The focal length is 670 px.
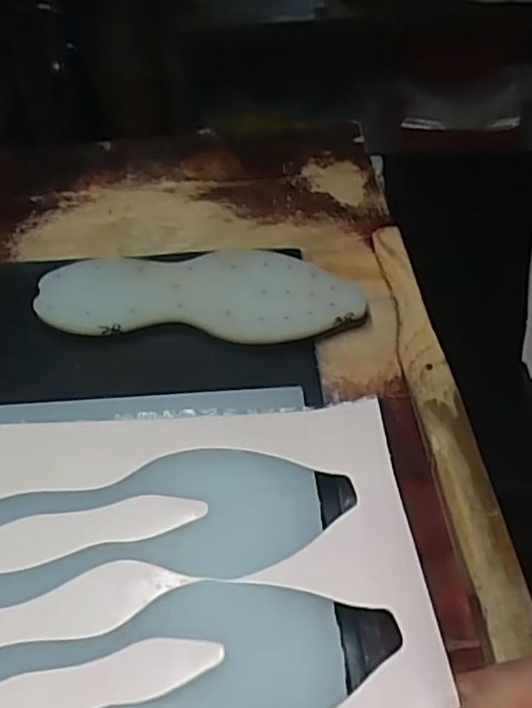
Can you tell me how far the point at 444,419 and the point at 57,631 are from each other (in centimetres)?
30.5

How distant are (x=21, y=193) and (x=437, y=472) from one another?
0.531 m

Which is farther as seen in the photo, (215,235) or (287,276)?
(215,235)

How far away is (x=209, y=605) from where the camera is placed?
39.7cm

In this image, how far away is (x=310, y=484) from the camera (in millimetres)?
459

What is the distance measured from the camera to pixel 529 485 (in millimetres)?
977

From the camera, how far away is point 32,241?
682 millimetres

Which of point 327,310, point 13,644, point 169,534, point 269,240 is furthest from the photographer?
point 269,240

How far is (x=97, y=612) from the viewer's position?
1.298 feet

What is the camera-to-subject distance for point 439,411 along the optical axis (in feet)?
1.682

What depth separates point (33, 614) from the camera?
39.5cm

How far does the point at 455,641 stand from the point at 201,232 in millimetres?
442

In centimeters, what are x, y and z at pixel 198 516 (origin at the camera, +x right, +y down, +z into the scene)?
(-4.5, 10.9, 44.1)

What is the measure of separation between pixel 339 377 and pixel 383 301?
4.06 inches

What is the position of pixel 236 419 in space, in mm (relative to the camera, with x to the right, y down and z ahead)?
(-22, 48, 491)

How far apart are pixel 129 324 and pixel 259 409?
14.9 cm

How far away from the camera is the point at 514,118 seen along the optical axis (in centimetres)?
176.7

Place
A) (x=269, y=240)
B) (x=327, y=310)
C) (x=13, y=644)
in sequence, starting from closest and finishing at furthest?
1. (x=13, y=644)
2. (x=327, y=310)
3. (x=269, y=240)

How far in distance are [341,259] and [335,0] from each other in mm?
965

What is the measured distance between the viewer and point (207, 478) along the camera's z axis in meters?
0.458

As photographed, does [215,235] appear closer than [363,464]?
No

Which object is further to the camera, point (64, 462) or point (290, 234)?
point (290, 234)

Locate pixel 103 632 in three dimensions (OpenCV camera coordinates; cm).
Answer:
(-9.7, 16.6, 38.7)
